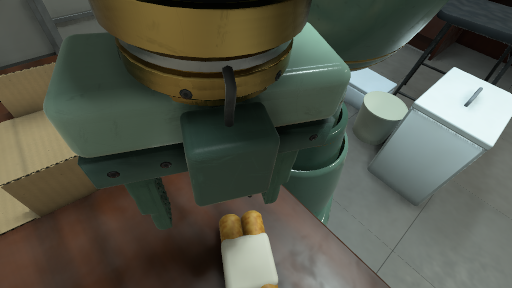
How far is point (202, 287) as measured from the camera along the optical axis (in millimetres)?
241

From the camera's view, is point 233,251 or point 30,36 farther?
point 30,36

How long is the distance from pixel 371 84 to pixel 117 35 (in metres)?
1.748

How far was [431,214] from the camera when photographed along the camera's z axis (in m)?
1.215

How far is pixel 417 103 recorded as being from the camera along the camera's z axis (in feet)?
3.267

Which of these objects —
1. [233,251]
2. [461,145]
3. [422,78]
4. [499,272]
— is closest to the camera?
[233,251]

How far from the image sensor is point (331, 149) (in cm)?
65.4

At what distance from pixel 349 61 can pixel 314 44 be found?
1.077 ft

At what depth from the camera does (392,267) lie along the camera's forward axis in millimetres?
1044

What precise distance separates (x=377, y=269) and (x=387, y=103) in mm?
834

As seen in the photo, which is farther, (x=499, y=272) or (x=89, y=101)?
(x=499, y=272)

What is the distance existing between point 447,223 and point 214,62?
4.897ft

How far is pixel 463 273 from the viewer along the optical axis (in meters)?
1.052

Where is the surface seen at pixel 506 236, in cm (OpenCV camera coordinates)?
(115.0, 42.4, 117.4)

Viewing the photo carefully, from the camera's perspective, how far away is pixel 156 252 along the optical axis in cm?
25.8

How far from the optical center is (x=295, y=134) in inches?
4.80

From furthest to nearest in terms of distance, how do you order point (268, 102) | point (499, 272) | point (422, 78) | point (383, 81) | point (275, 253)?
point (422, 78), point (383, 81), point (499, 272), point (275, 253), point (268, 102)

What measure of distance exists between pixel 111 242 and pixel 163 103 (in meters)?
0.239

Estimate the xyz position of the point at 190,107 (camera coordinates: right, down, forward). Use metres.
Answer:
(-0.023, -0.013, 0.090)

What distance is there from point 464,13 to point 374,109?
0.556m

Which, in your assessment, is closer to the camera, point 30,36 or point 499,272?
point 499,272

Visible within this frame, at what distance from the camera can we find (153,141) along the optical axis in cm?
9.7

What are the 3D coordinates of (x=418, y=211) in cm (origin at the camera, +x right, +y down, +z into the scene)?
(77.5, 32.2, 122.0)
